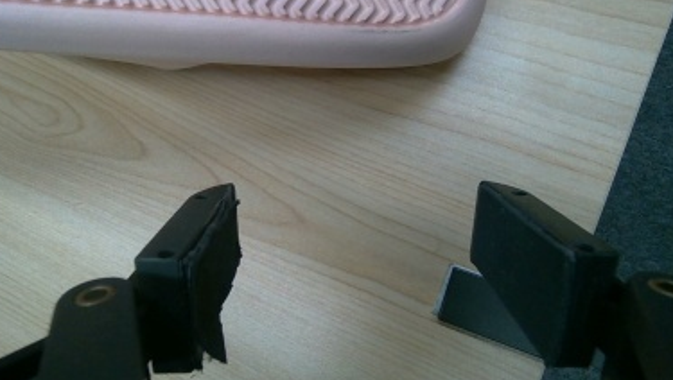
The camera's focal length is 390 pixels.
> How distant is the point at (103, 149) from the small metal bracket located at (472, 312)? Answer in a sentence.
The small metal bracket located at (472, 312) and the point at (103, 149) sit about 17.3 centimeters from each other.
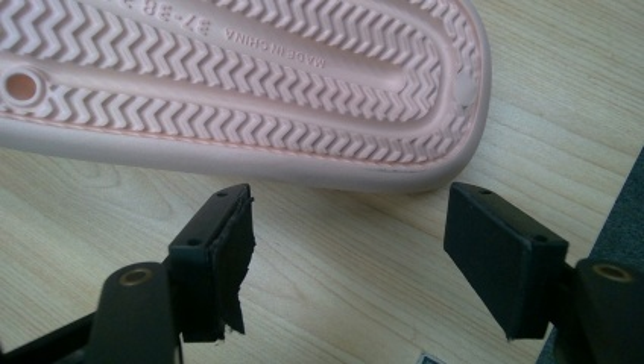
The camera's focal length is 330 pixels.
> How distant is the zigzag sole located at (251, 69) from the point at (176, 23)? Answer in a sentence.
The point at (176, 23) and the zigzag sole located at (251, 69) sit about 2.8 centimeters from each other.
